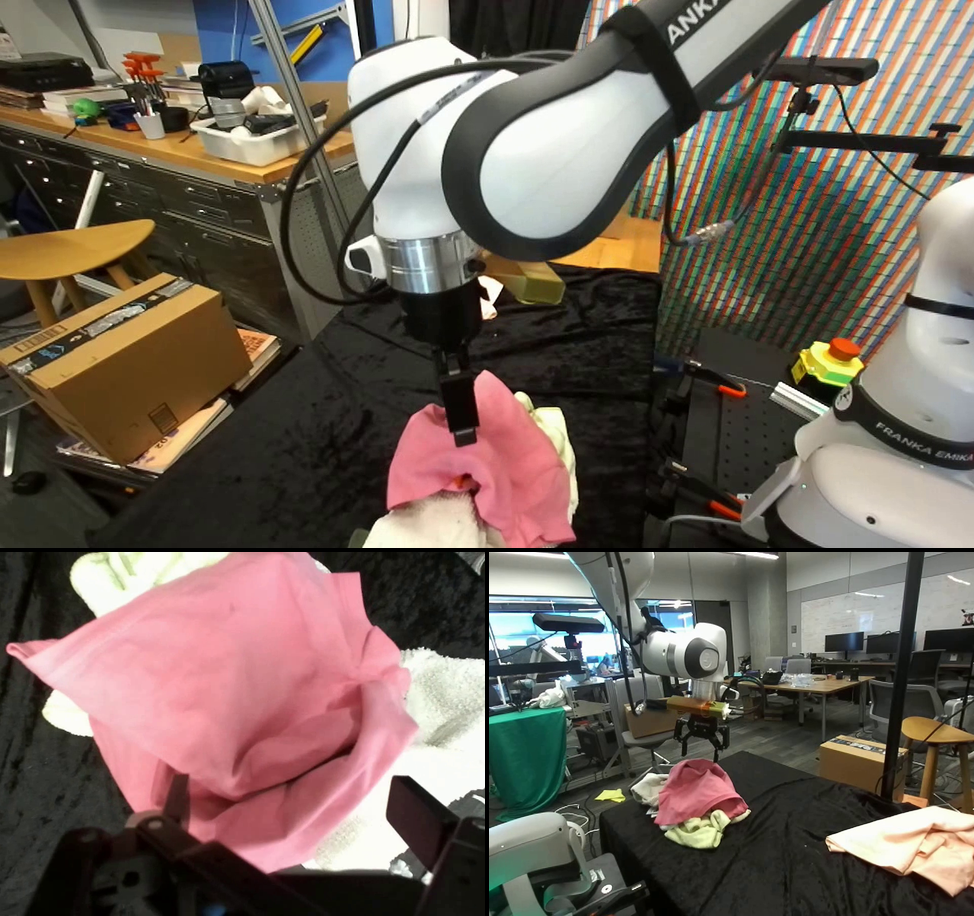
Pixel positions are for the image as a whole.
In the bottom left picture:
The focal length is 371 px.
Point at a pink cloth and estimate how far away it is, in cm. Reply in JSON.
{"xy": [223, 668], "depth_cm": 19.9}
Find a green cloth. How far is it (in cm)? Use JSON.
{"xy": [107, 587], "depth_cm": 22.1}
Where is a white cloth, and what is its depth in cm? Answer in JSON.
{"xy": [462, 703], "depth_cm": 26.2}
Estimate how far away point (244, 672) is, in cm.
20.3
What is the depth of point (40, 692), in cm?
27.9
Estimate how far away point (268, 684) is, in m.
0.210
